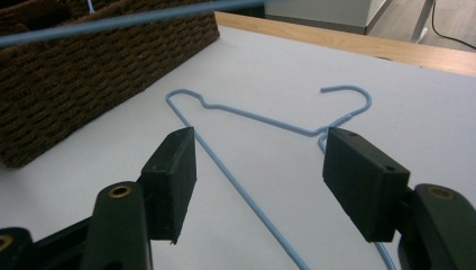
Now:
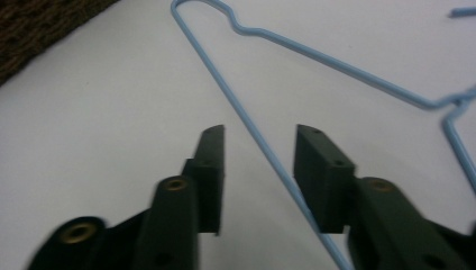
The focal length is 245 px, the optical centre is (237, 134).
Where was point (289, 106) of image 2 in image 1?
[234, 142]
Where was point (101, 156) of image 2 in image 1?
[117, 181]
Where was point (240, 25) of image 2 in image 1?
[207, 103]
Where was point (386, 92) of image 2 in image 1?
[289, 130]
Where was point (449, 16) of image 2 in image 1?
[320, 92]
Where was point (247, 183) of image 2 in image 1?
[209, 184]
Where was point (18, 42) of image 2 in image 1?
[70, 120]
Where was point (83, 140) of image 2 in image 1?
[105, 173]
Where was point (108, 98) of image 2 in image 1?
[123, 148]
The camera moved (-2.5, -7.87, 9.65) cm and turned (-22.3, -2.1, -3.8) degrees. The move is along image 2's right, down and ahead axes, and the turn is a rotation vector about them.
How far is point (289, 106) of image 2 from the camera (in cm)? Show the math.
In image 1: (234, 142)
Lens distortion: small
Without the rotation = (234, 142) rotated by (22.3, 2.1, 3.8) degrees = (246, 43)
Disparity in y = 43 - 106 = -63 px
Pixels from centre = 43 - 134 = -91 px
Depth = (focal length * move down - pixels from centre * move ahead) / disparity = (245 * (-7.87) - (-91) * 9.65) / (-63) = (-1928.15 - (-878.15)) / (-63) = -1050 / (-63) = 16.7 cm
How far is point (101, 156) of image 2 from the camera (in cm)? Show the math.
In image 1: (117, 181)
Lens distortion: small
Without the rotation = (117, 181) rotated by (22.3, 2.1, 3.8) degrees = (127, 77)
Disparity in y = 77 - 156 = -79 px
Pixels from centre = 77 - 134 = -57 px
Depth = (focal length * move down - pixels from centre * move ahead) / disparity = (245 * (-7.87) - (-57) * 9.65) / (-79) = (-1928.15 - (-550.05)) / (-79) = -1378.1 / (-79) = 17.4 cm
